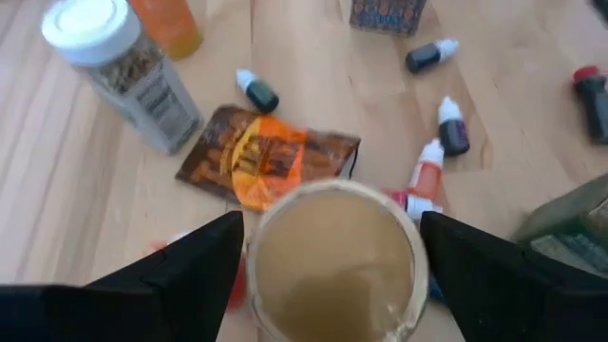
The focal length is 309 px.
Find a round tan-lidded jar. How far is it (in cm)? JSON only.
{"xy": [332, 261], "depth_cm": 9.3}
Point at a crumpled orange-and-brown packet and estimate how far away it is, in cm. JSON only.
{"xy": [267, 161], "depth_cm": 22.7}
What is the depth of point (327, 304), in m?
0.089
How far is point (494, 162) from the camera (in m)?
0.230
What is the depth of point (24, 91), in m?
0.282
